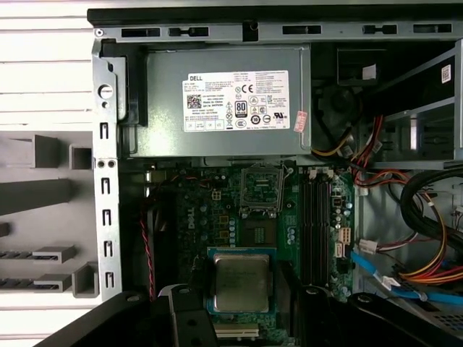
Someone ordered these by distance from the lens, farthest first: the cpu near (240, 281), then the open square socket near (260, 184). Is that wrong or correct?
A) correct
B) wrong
B

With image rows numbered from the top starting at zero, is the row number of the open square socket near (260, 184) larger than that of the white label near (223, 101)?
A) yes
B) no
A

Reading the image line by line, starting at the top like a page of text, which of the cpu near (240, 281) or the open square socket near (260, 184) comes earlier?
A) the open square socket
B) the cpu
A

